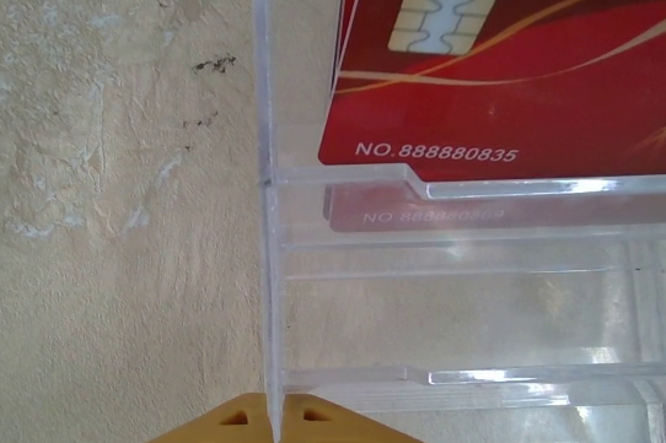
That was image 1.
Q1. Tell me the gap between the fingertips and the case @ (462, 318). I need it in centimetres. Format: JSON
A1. {"answer_cm": 6.4}

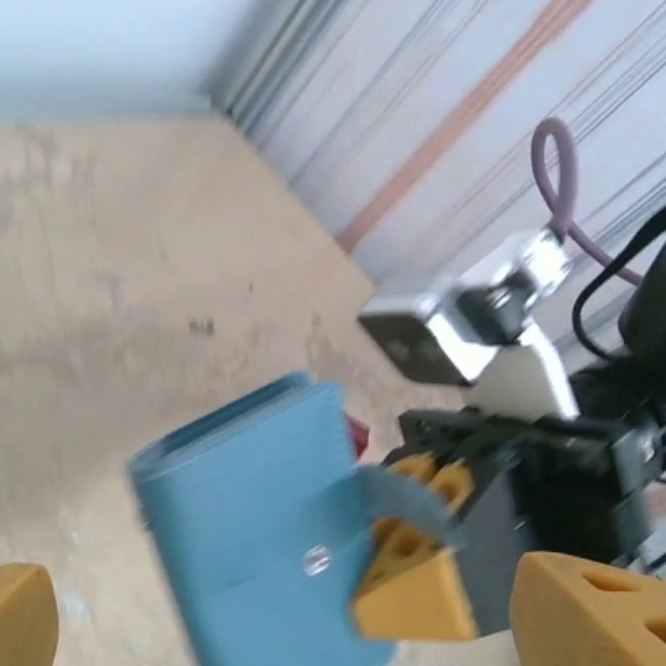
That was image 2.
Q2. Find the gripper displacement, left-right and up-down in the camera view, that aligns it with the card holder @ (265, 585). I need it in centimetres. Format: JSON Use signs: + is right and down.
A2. {"right_cm": -0.3, "down_cm": 7.2}

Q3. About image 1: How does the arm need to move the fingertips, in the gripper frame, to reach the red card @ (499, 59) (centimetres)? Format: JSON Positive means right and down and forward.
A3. {"right_cm": 2.9, "down_cm": -6.6, "forward_cm": -0.3}

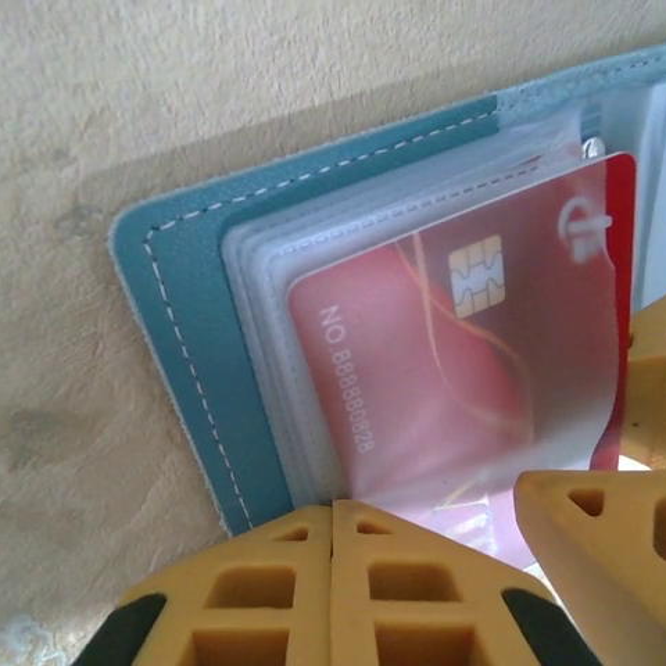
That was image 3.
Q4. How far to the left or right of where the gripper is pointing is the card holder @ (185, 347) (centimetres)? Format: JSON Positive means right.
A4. {"right_cm": -1.9}

